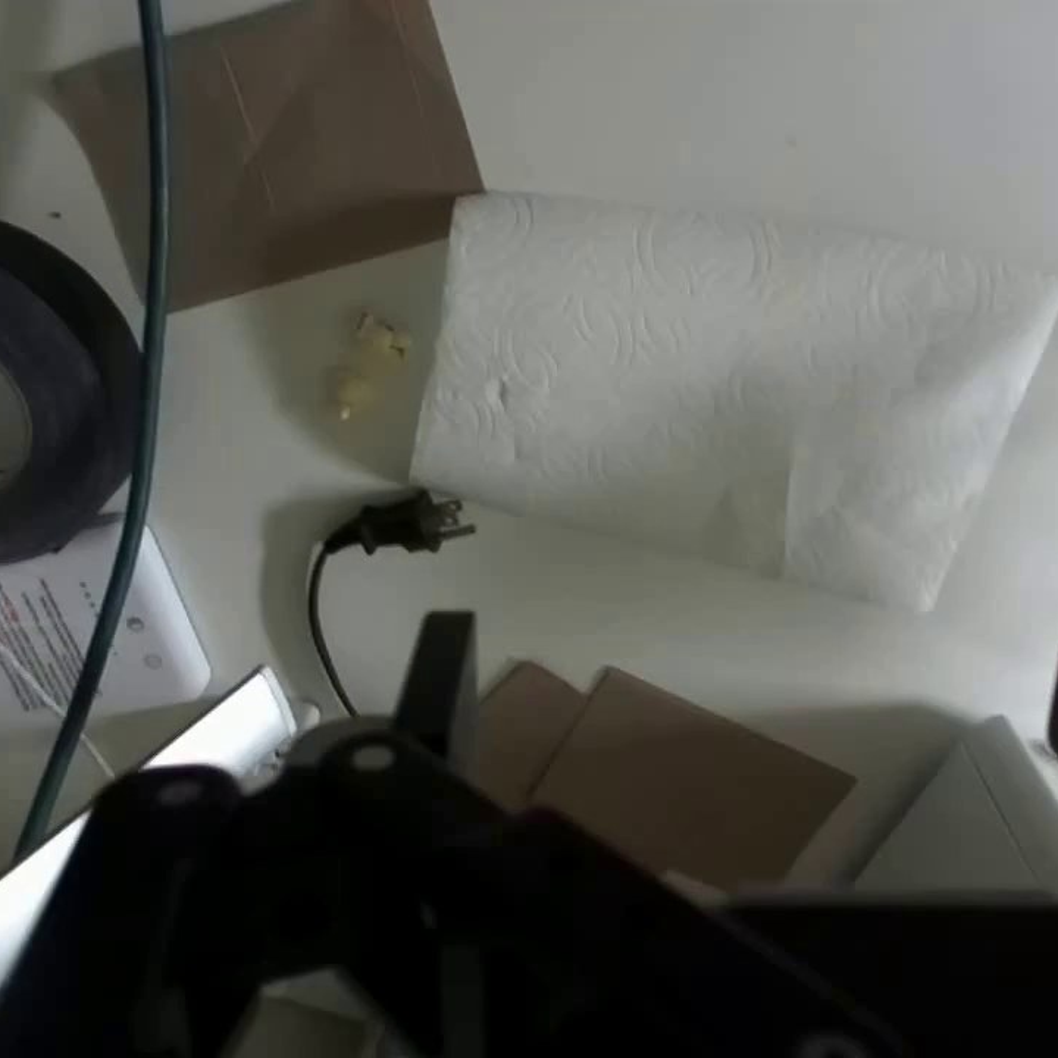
Prompt: How broad is the paper towel at <729, 384>, in cm? No need to be exact.
Response: Roughly 16 centimetres

Prompt: the depth at the paper towel at <729, 384>, in cm? No need to be exact.
Response: Roughly 49 centimetres

Prompt: From the image, estimate how long the paper towel at <729, 384> really is. Measure in cm. No need to be exact.
Response: Roughly 27 centimetres

